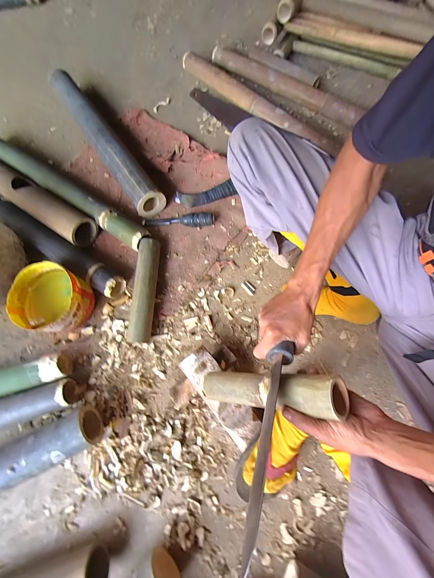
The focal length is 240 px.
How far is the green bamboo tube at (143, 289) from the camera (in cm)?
59.3
